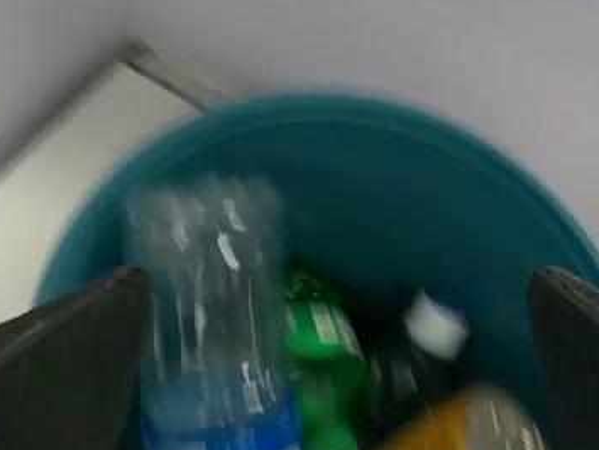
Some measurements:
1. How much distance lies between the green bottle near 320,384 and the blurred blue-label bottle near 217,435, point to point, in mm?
96 mm.
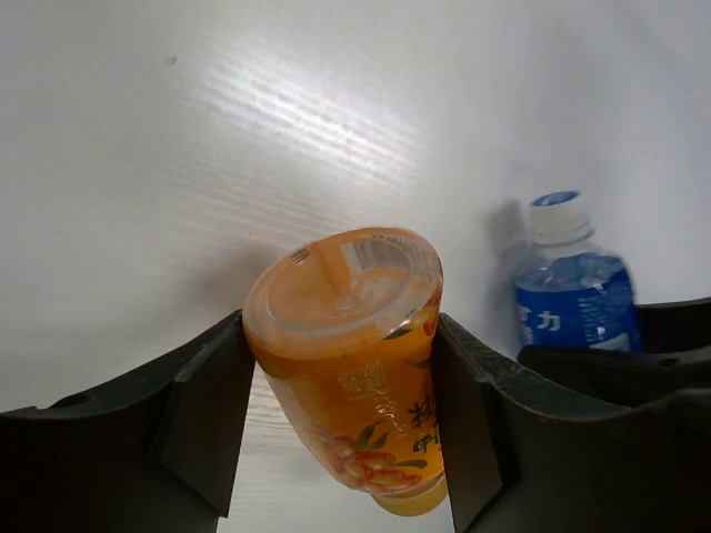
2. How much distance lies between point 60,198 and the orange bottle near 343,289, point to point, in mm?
104 mm.
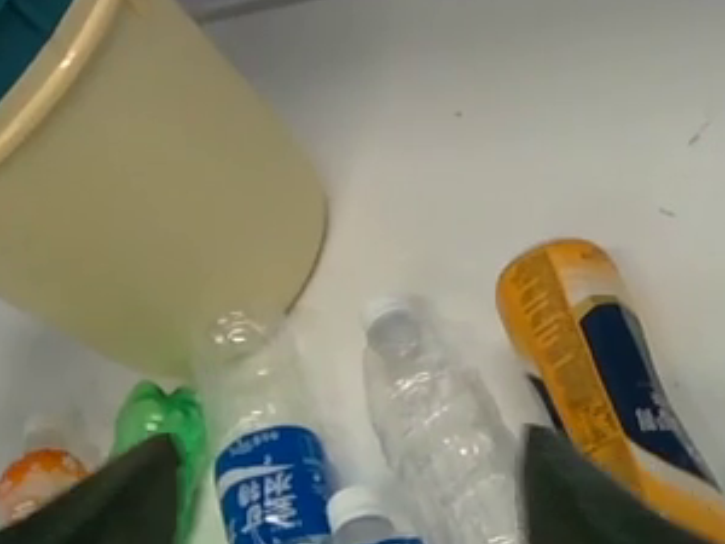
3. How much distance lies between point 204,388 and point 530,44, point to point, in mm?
323 mm.
